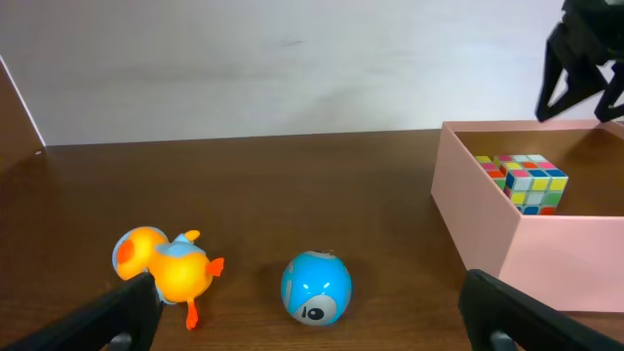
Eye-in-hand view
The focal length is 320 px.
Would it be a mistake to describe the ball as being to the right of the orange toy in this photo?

no

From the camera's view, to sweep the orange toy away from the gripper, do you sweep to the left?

yes

